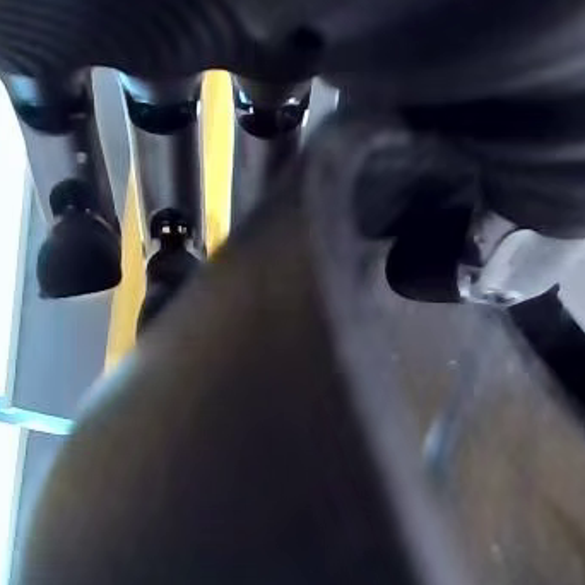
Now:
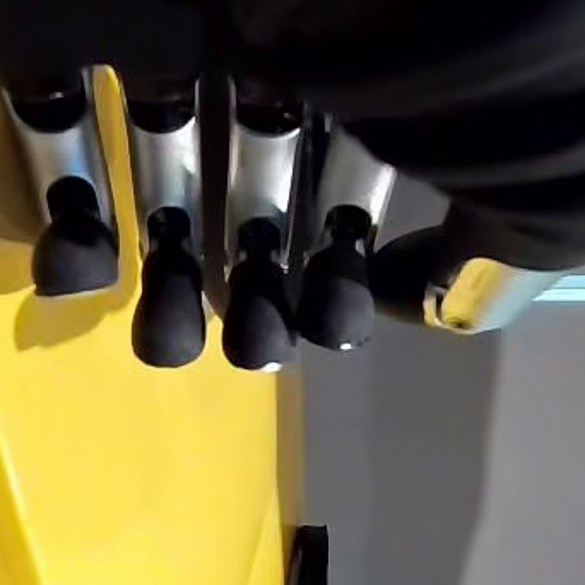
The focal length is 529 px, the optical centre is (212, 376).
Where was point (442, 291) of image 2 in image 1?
on the gripper
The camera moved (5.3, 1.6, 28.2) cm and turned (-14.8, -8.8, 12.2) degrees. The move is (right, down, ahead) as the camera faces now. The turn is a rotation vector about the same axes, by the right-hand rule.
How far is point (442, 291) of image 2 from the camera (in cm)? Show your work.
In image 1: it moves with the camera, so can't triangulate
Depth ≈ 9.4 cm
